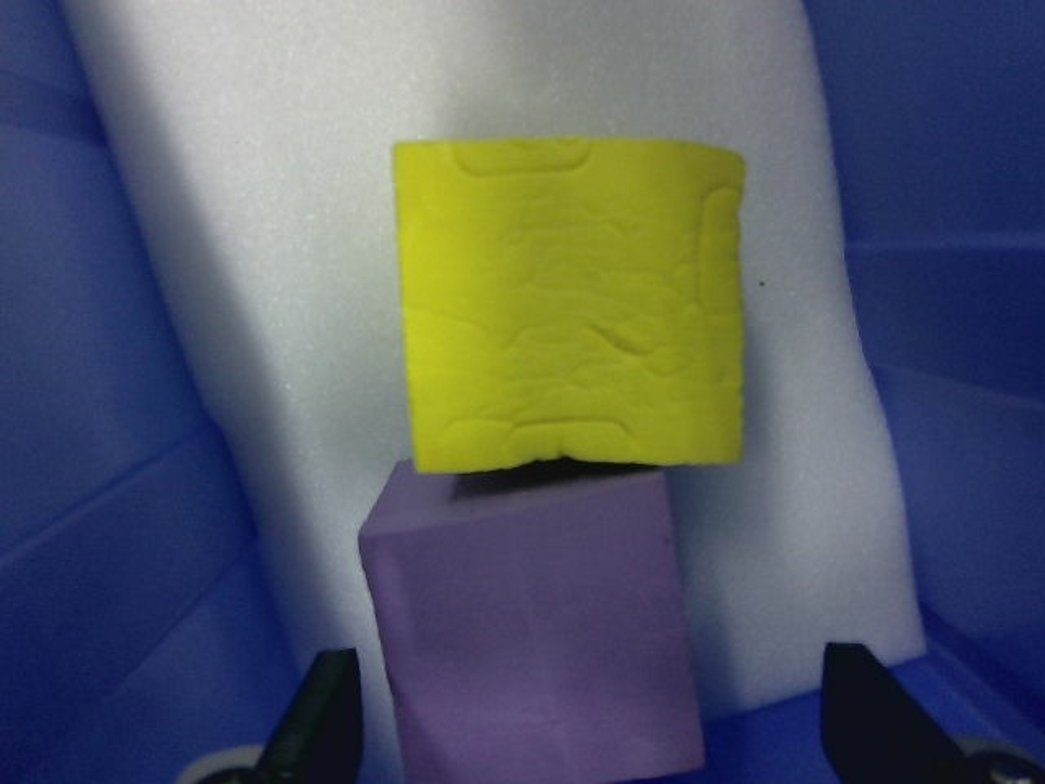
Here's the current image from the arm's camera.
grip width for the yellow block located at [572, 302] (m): 0.060
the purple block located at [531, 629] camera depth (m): 0.138
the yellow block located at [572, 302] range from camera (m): 0.131
